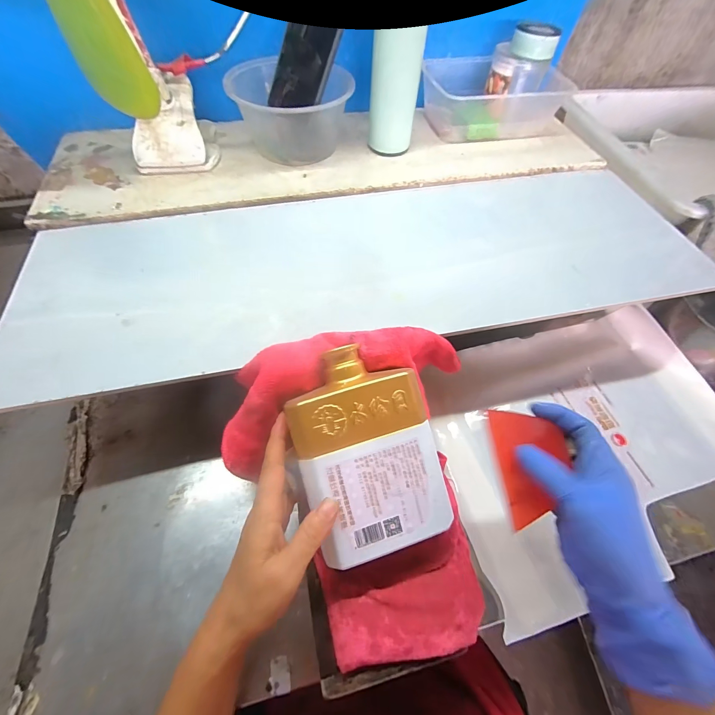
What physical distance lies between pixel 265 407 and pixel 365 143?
17.46 inches

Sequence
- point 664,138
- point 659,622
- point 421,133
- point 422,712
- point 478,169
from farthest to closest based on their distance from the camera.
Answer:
point 664,138 → point 421,133 → point 478,169 → point 422,712 → point 659,622

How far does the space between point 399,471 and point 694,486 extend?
370 millimetres

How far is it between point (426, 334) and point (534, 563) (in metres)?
0.251

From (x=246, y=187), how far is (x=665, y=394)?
2.006ft

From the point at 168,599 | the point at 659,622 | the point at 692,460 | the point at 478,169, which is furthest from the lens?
the point at 478,169

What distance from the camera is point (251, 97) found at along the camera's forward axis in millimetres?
447

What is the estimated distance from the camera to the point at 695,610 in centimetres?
75.0

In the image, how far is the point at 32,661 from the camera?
0.939 feet

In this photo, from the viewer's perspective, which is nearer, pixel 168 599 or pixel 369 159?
pixel 168 599

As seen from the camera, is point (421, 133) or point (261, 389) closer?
point (261, 389)

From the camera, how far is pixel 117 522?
1.138ft

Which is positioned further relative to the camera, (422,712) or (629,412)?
(629,412)

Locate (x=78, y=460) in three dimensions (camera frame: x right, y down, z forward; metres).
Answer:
(-0.318, 0.117, 0.377)

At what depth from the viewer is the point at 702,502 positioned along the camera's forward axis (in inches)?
14.37

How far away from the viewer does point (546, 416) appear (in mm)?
268

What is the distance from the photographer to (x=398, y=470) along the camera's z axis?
26.1 centimetres

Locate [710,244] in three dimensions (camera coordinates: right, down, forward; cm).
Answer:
(47.1, -15.0, 44.1)

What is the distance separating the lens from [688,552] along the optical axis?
335 millimetres

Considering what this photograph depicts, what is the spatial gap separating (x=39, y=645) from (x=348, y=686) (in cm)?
27.7

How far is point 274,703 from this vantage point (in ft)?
1.207

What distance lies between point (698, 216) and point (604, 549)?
1.644 feet

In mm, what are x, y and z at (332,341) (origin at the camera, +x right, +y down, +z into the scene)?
(-22, -14, 296)
